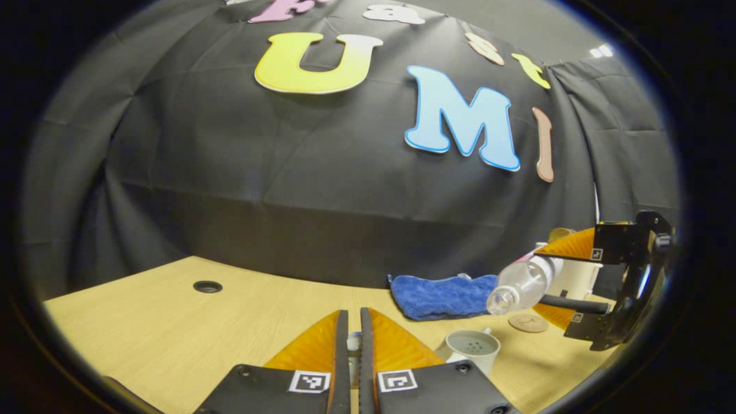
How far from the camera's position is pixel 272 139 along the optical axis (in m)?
0.443

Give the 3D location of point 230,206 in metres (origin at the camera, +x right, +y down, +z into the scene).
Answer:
(-0.306, -0.004, 0.426)

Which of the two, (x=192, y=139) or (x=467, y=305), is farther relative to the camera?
(x=192, y=139)

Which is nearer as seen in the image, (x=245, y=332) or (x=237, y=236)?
(x=245, y=332)

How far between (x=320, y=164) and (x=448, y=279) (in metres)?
0.437

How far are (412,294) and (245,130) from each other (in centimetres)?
54.4

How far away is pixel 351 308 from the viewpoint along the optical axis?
14.17 inches

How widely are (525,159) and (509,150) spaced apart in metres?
0.086

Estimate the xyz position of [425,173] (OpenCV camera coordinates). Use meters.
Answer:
(0.136, -0.089, 0.506)

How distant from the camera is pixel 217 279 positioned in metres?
0.345

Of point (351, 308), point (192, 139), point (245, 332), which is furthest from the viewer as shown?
point (192, 139)

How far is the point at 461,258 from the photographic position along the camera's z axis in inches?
20.70

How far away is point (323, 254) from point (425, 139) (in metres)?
0.392

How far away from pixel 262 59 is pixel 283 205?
47.6 cm

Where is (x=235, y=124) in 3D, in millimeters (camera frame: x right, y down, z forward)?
(-307, -227, 423)

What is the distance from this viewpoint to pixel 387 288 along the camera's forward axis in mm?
497

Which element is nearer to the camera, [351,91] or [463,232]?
[351,91]

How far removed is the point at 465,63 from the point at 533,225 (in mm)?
655

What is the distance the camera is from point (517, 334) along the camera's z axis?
0.257 meters

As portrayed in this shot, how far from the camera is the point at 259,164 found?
437mm

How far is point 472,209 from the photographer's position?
528 millimetres

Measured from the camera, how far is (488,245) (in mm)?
540

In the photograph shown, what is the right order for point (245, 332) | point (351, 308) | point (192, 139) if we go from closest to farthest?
point (245, 332) → point (351, 308) → point (192, 139)
